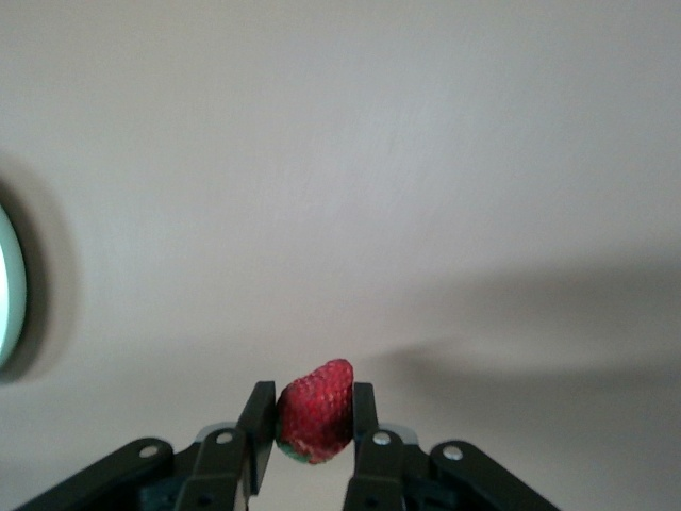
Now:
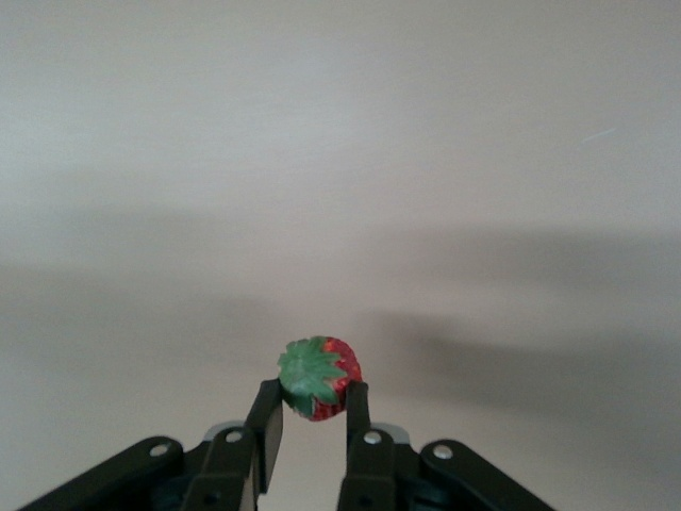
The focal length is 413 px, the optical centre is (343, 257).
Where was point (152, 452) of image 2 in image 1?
on the gripper
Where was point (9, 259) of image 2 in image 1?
[348, 114]
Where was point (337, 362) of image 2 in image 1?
moved
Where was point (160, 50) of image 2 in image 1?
out of view
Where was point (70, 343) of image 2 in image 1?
[463, 202]
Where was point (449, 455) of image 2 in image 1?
on the gripper
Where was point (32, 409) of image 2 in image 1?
[409, 330]
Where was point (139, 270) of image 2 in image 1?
[575, 37]
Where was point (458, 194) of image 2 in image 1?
out of view
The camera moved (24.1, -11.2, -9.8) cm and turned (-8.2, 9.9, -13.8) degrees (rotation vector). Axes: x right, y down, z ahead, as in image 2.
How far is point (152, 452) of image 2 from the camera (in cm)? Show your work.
Match in image 1: it moves with the camera, so can't triangulate
Estimated depth ≈ 10.8 cm
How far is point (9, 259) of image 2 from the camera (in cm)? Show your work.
Match in image 1: (348, 114)
Lens distortion: small
With the camera's turn undone = (348, 114) rotated by (8.2, -9.9, 13.8) degrees = (319, 40)
Parallax in x = 319 - 9 = 310 px
Pixels from centre = 319 - 343 = -24 px
Depth = (focal length · move right - pixels from centre · move ahead) / parallax = (413 · 24.1 - (-24) · (-9.8)) / 310 = (9953.3 - 235.2) / 310 = 9718.1 / 310 = 31.3 cm
